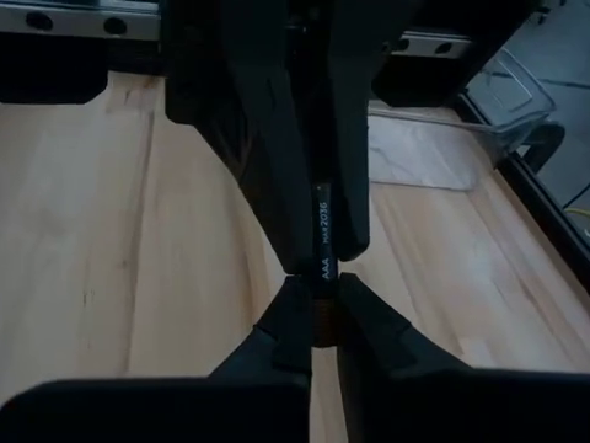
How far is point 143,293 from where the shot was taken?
26.5cm

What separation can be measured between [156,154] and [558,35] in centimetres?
423.0

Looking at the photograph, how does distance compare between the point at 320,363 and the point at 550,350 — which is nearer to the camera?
the point at 320,363

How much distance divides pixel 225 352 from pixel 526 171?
0.38m

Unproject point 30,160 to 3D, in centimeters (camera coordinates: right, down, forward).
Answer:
(-21.8, -5.0, 31.8)

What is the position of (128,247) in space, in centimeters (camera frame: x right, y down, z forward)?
(-12.1, 1.9, 28.6)

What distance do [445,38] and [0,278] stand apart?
11.18 inches

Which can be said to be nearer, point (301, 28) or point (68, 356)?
point (301, 28)

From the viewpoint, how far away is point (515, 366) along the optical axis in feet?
0.98

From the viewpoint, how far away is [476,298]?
1.096 ft

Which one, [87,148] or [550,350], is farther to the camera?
[87,148]

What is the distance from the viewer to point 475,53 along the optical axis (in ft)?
0.53

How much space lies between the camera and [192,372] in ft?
0.79

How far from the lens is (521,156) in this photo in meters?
0.47

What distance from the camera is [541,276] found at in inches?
14.54

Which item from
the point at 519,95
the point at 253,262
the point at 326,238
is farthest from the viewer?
the point at 519,95

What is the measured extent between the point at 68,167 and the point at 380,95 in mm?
267

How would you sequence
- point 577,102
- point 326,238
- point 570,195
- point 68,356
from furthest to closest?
point 577,102 > point 570,195 > point 68,356 > point 326,238

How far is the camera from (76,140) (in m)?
0.34

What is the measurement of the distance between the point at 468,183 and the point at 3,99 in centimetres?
40.8

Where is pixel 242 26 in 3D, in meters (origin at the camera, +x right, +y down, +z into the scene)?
(-0.013, -0.049, 0.101)

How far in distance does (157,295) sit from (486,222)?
1.034 ft

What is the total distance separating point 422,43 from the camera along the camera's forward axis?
152mm
